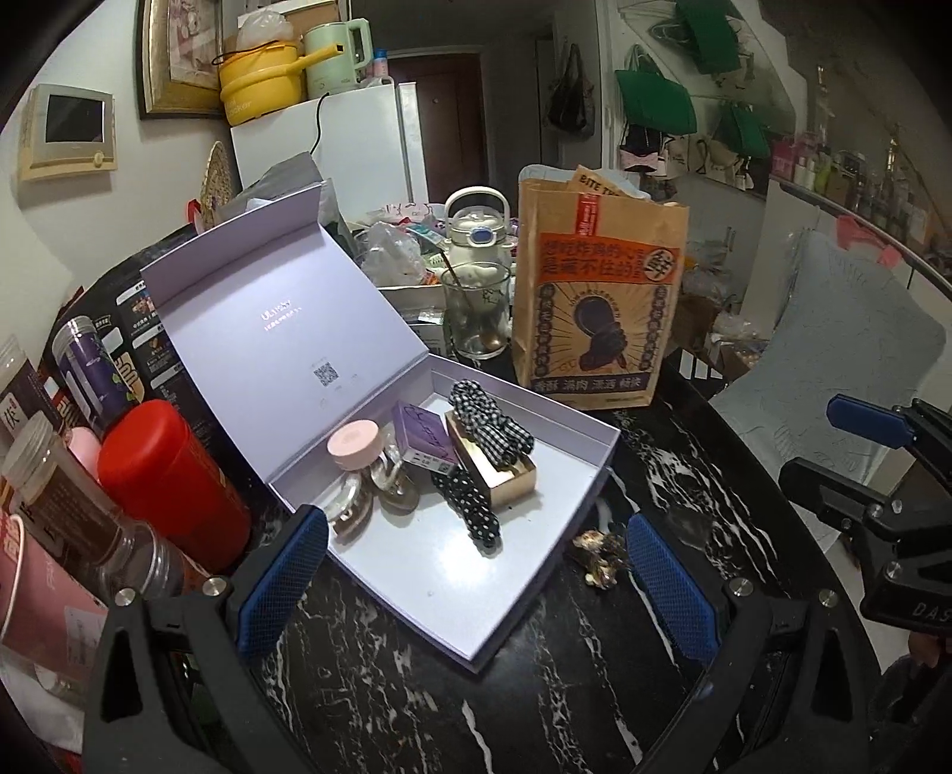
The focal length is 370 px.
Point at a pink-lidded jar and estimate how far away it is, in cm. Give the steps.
Position in the image: (355, 443)
Opposite edges: (333, 460), (380, 431)
Apparent size = √((380 − 333)² + (460 − 431)²) = 55 px
Actual size ≈ 4.8 cm
Distance = focal length × actual size ÷ apparent size = 370 × 4.8 ÷ 55 = 32.3 cm
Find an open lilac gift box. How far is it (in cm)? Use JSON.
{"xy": [525, 537], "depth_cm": 29.1}
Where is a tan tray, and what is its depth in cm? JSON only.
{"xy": [506, 471], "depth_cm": 29.6}
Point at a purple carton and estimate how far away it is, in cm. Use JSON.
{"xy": [421, 433], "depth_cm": 32.5}
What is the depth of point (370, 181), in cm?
82.5
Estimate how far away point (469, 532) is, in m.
0.298
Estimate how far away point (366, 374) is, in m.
0.355
